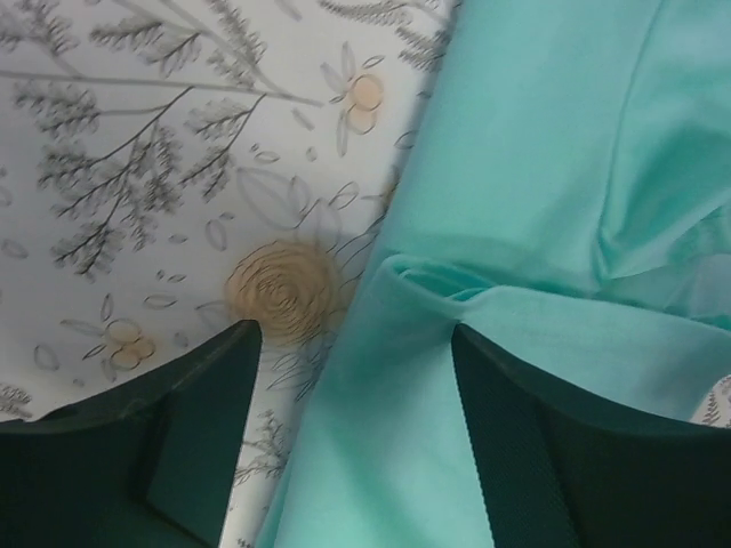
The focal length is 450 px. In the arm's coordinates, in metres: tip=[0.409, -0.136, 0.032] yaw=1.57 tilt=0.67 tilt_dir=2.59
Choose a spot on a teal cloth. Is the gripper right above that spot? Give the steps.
Teal cloth: pixel (560, 219)
Spot straight below the gripper: (344, 324)
Gap right in the picture ≈ 0.087 m
Gap up in the picture ≈ 0.032 m
Picture right, in the arm's axes = (cos(yaw), sin(yaw)) = (cos(1.57), sin(1.57)) = (0.001, 1.000)
Picture up, in the arm's axes = (-sin(yaw), cos(yaw)) = (-1.000, 0.001)
Move = gap right × picture right + gap up × picture up = 0.087 × (0.001, 1.000) + 0.032 × (-1.000, 0.001) = (-0.032, 0.087) m
New position = tip + move = (0.409, -0.136) + (-0.032, 0.087) = (0.377, -0.049) m
Length of the move = √((-0.032)² + 0.087²) = 0.093 m
Lined up (within 0.02 m)? 0.093 ≥ 0.02, so no
